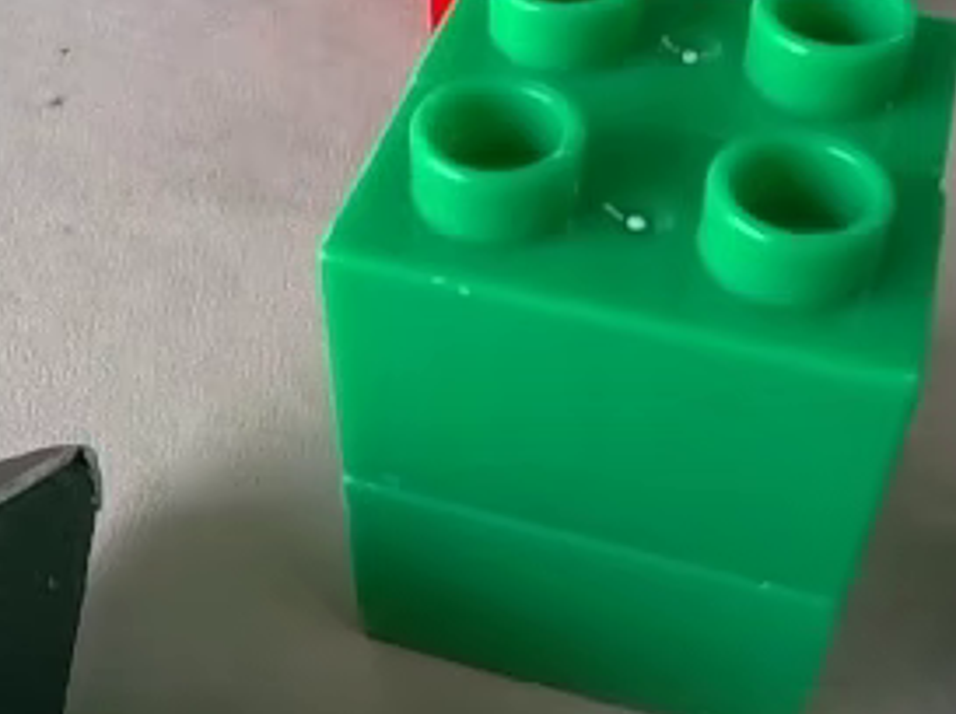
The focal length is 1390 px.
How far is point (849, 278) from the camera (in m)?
0.07
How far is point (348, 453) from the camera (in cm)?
8.3
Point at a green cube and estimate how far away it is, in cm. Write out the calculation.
Position in the image: (632, 253)
Edges: (332, 229), (918, 383)
Span in the image = √((918 - 332)² + (383 - 229)²) = 606 px
Physical span ≈ 3.1 cm
Depth = focal length × physical span / span in the image = 1390 × 3.1 / 606 = 7.1 cm
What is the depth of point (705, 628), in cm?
8.4
